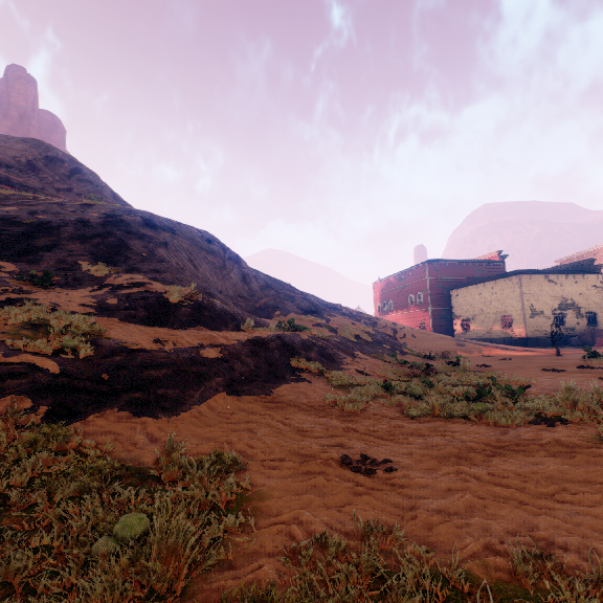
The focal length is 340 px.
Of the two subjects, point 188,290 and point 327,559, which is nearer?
point 327,559

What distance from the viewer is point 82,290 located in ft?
33.1

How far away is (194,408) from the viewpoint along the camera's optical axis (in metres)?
5.56

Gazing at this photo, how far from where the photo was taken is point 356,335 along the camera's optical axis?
65.0 ft

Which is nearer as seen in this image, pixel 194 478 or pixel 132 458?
pixel 194 478

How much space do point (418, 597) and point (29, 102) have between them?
99.1 meters

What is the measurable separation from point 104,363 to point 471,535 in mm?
5613

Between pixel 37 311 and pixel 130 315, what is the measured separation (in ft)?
7.60

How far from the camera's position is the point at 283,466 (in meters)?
3.74

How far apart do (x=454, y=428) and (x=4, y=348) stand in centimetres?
724

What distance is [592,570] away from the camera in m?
2.07

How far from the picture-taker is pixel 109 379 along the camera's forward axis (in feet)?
17.6

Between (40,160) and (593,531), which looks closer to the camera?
(593,531)

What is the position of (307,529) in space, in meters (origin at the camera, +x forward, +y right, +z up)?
(2.58, 0.04, -1.78)

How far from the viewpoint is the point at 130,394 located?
5.34m

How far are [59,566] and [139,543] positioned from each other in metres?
0.54

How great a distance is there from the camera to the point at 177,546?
6.94ft

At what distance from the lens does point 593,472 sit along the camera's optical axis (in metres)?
3.53

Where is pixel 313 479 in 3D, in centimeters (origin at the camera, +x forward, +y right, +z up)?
(340, 12, -183)

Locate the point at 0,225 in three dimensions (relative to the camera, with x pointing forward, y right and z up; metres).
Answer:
(12.13, -11.19, 2.79)

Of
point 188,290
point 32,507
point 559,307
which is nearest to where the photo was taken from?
point 32,507

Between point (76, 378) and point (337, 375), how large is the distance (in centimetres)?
625

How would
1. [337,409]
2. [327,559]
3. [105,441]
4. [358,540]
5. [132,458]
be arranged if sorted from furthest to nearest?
[337,409] > [105,441] > [132,458] > [358,540] > [327,559]
